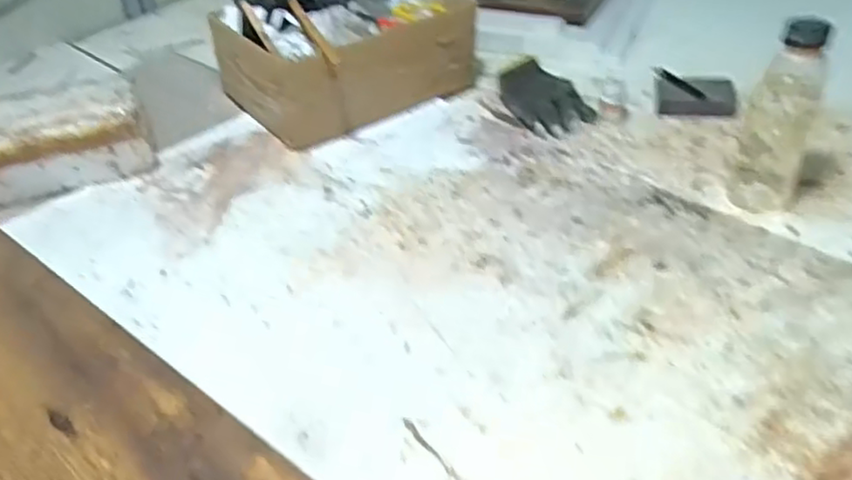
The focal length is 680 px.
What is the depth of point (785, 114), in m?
0.672
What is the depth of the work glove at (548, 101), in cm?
96.5
